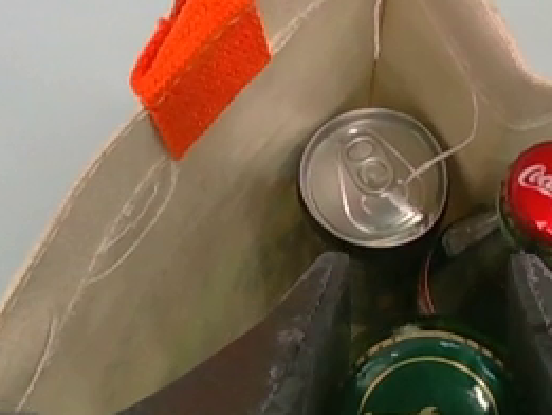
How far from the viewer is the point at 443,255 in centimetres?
27.9

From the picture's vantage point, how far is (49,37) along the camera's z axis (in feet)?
1.632

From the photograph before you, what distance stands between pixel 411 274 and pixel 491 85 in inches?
4.61

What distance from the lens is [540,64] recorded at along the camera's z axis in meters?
0.457

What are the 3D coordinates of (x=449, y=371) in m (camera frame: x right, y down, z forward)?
(0.022, 0.021, 0.105)

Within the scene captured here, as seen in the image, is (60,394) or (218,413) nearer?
(218,413)

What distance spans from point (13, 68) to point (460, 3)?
340 mm

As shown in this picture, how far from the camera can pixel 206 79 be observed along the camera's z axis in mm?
210

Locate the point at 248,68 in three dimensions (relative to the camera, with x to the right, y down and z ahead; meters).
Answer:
(-0.007, -0.037, 0.223)

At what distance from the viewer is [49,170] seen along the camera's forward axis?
47.2 cm

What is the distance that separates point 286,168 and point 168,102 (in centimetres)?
10.7

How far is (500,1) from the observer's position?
472mm

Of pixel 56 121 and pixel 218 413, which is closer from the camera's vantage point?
pixel 218 413

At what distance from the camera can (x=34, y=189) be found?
1.542ft

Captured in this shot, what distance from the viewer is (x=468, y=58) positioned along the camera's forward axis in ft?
0.731

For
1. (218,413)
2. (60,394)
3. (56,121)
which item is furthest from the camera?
(56,121)

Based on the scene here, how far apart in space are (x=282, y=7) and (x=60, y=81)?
29.5cm

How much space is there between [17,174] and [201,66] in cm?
29.3

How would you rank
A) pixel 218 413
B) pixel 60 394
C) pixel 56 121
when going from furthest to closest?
pixel 56 121 → pixel 60 394 → pixel 218 413

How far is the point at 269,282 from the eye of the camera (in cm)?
36.8

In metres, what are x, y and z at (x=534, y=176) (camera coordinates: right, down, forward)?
(0.062, -0.007, 0.193)

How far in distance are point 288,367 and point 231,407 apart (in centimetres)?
1.3
